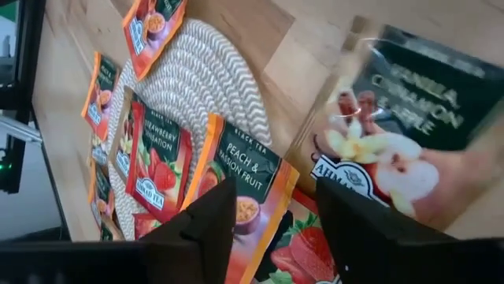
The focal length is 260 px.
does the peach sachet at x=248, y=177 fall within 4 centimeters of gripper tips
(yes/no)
Yes
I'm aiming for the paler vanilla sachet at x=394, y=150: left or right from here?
Right, I think.
